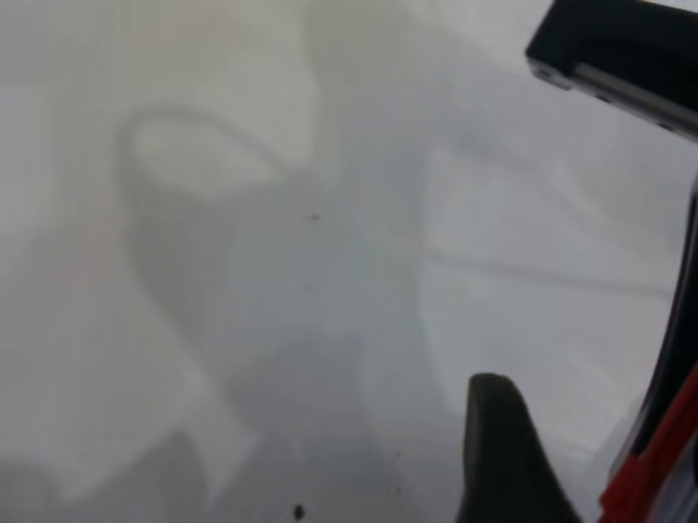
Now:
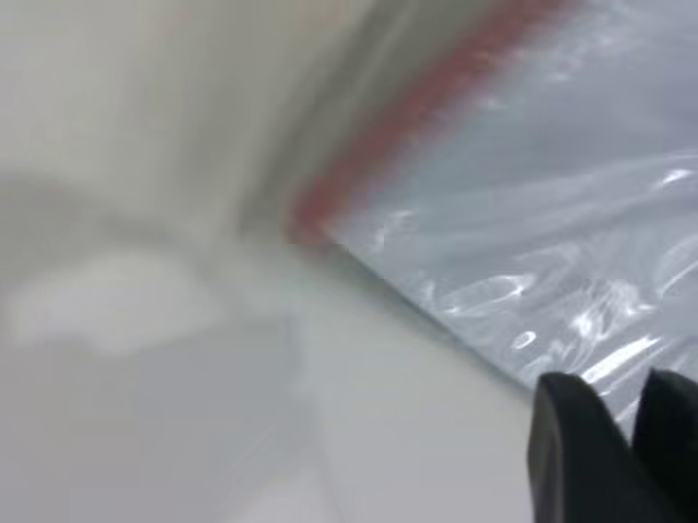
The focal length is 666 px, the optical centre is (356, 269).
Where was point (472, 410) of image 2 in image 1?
out of view
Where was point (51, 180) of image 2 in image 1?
out of view
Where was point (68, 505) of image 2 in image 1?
out of view
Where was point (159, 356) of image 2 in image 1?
out of view
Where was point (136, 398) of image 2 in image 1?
out of view
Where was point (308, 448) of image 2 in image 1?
out of view
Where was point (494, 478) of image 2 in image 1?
out of view
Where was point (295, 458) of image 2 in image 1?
out of view
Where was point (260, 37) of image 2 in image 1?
out of view
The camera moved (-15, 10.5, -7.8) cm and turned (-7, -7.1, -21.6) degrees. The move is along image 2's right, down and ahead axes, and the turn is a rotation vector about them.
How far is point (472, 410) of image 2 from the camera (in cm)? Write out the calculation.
Match in image 1: out of view, so can't triangulate
Estimated depth ≈ 26.6 cm
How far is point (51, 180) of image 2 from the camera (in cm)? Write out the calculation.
Match in image 1: out of view, so can't triangulate
Estimated depth ≈ 18.0 cm
